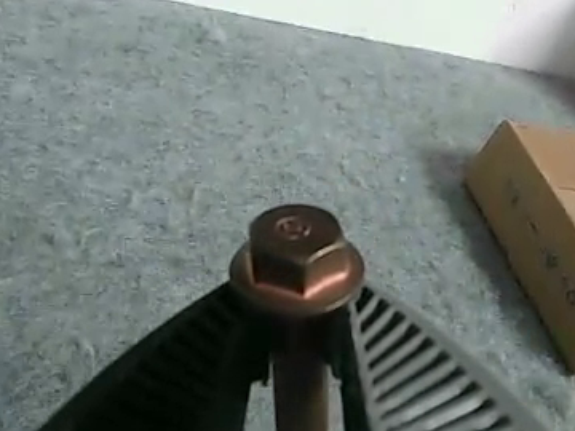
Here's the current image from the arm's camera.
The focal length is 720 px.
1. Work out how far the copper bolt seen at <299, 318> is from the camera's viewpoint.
11.4 centimeters
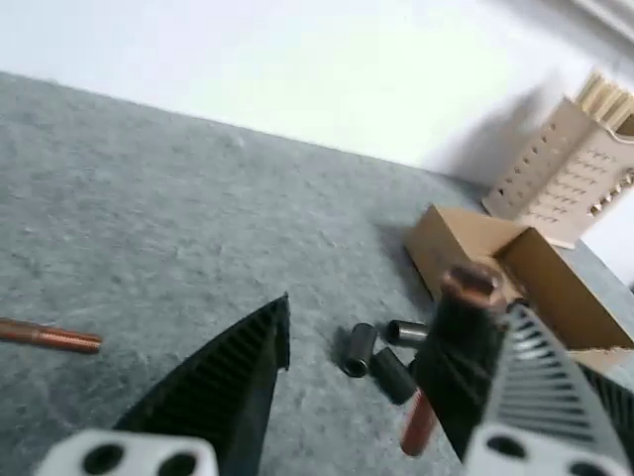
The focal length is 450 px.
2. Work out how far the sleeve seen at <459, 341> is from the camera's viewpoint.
13.1 centimeters
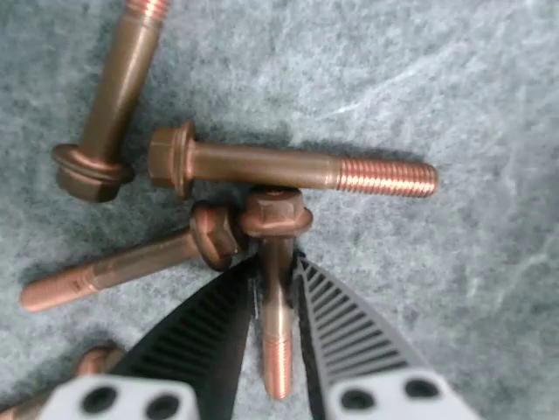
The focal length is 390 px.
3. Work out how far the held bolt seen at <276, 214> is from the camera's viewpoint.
9.8 centimeters
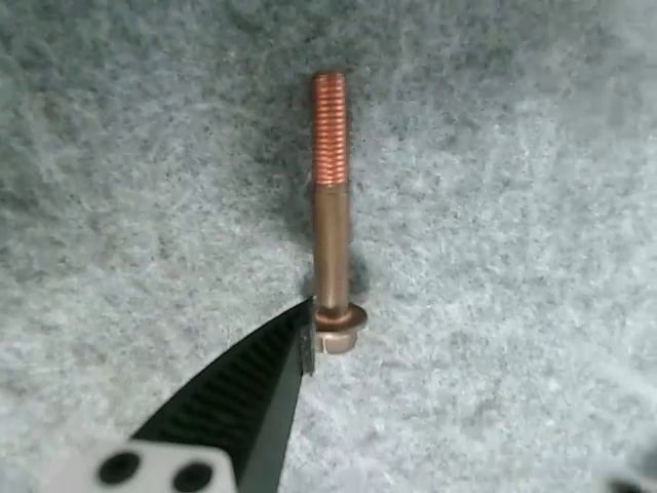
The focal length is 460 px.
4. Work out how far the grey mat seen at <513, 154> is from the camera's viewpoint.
13.2 centimeters
